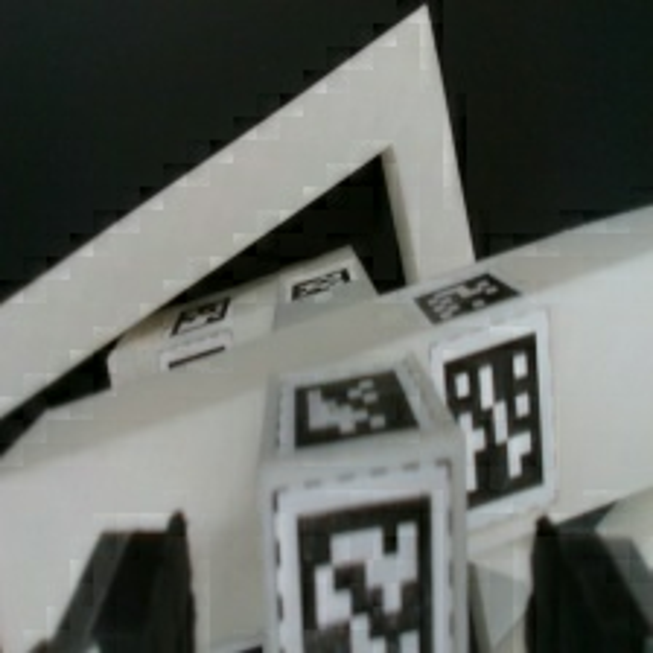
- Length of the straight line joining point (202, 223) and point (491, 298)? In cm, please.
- 10 centimeters
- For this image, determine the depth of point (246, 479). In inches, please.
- 4 inches
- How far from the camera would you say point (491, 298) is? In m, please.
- 0.10 meters
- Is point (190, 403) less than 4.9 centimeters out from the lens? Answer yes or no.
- no
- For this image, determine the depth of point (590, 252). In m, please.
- 0.11 meters
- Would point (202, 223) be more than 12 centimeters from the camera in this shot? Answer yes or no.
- yes
